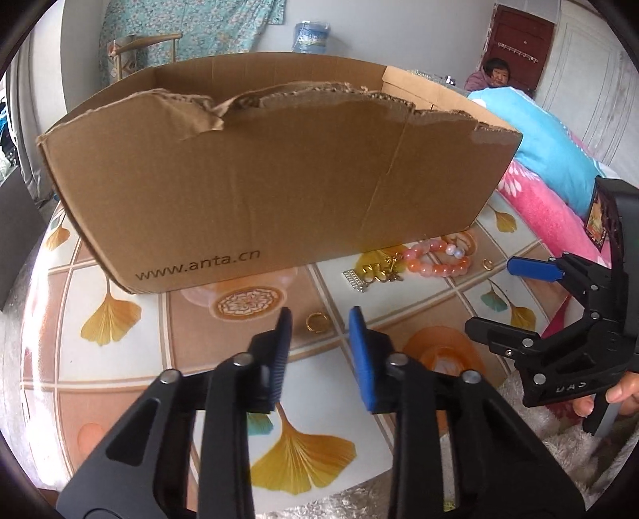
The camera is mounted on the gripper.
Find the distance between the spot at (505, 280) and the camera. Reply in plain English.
The depth is 182 mm.
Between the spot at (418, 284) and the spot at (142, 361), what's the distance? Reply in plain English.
Roughly 186 mm in a straight line.
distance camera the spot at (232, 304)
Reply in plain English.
Maybe 136 mm.
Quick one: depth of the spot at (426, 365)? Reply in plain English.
That's 125 mm.
